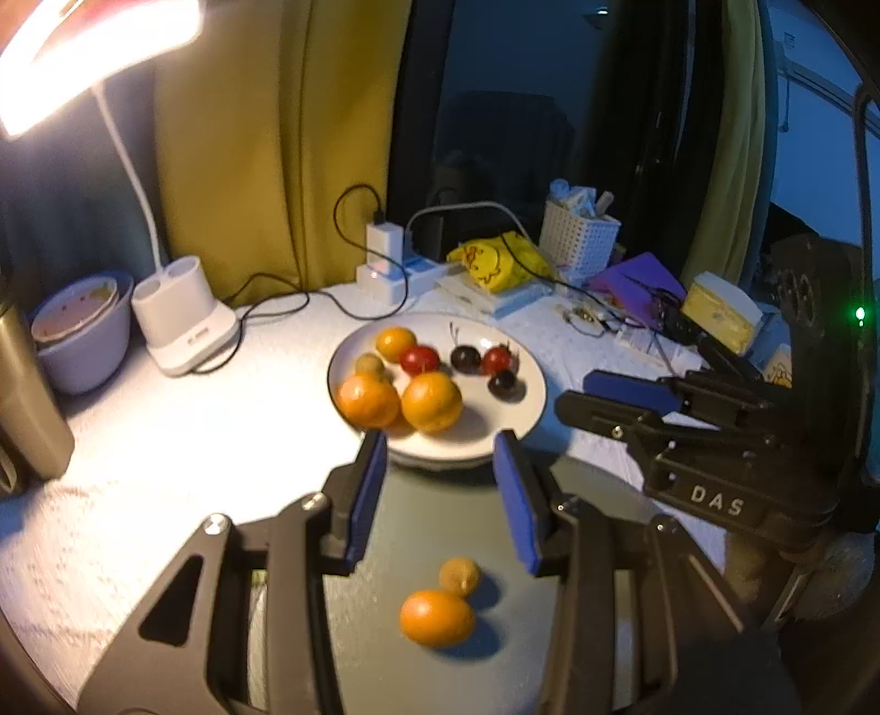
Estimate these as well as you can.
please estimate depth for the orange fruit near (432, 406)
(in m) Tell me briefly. 0.225m, roughly.
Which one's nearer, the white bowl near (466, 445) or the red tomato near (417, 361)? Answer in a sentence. The white bowl is nearer.
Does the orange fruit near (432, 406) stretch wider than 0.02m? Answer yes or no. Yes
